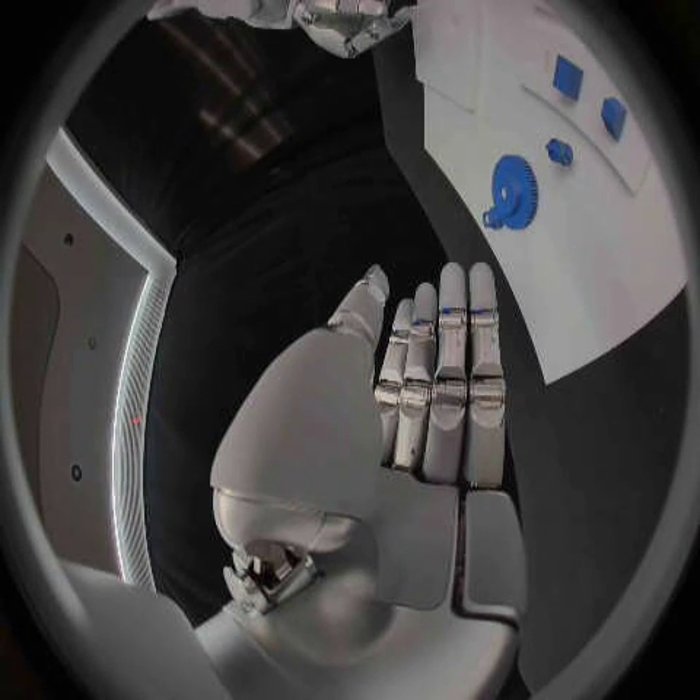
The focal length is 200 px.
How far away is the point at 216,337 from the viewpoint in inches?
34.65

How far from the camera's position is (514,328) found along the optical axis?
0.216 meters

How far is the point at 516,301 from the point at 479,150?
15.7cm

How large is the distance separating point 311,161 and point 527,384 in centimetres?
126.2

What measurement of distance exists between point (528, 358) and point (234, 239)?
1432 mm

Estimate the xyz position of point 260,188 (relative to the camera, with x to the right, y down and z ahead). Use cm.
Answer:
(-62.1, -86.7, 107.8)

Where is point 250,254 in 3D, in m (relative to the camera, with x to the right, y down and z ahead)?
(-0.561, -0.419, 0.950)

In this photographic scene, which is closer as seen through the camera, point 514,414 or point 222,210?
point 514,414

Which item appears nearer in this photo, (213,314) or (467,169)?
(467,169)

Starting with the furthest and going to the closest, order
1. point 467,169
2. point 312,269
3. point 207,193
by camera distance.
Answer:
point 207,193 → point 312,269 → point 467,169

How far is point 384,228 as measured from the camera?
707mm

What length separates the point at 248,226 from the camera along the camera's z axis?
3.400ft

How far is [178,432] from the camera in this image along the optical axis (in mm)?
821

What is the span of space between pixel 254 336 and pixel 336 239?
0.471 metres

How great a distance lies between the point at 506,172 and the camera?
0.127m

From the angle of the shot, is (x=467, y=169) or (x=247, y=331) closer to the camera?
(x=467, y=169)

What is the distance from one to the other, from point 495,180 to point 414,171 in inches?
13.48

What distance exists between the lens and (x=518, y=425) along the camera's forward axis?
243 millimetres

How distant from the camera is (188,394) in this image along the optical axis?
0.866 metres

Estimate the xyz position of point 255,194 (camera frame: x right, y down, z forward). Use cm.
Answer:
(-66.2, -85.1, 110.2)

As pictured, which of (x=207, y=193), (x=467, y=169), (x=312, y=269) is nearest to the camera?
(x=467, y=169)

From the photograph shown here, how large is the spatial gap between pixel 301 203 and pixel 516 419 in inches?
43.72

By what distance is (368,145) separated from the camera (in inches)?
33.80
